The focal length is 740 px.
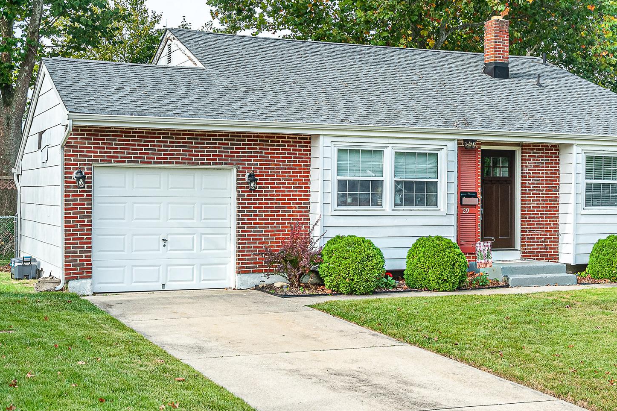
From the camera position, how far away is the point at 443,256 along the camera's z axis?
13.4 m

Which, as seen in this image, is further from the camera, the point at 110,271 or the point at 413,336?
the point at 110,271

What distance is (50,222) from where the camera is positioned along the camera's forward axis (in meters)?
13.6

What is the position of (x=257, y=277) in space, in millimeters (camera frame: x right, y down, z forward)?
(-929, 1306, 13641)

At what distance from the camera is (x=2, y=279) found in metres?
14.5

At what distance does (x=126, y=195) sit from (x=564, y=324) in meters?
7.47

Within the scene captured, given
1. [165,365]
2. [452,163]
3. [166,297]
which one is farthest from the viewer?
[452,163]

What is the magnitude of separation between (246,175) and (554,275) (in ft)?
21.2

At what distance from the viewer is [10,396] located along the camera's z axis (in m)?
6.09

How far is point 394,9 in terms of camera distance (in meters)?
25.8

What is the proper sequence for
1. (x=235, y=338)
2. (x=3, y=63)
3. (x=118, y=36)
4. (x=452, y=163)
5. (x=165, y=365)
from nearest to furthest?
(x=165, y=365) < (x=235, y=338) < (x=452, y=163) < (x=3, y=63) < (x=118, y=36)

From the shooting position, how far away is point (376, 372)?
7413mm

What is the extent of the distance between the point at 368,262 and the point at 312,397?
21.7 feet

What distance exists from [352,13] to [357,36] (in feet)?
2.96

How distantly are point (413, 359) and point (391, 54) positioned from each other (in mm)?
12241

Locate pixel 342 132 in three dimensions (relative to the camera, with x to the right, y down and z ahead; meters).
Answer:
(0.64, -1.36, 13.91)

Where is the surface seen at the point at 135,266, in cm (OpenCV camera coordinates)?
(-298, 106, 1311)

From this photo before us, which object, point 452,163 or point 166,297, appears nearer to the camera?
point 166,297

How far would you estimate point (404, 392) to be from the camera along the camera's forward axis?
6.65 meters

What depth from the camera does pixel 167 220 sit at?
13.3 m

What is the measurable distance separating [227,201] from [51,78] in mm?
3836

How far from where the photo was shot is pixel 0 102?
24.0 m

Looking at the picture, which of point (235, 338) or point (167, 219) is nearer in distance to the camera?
point (235, 338)
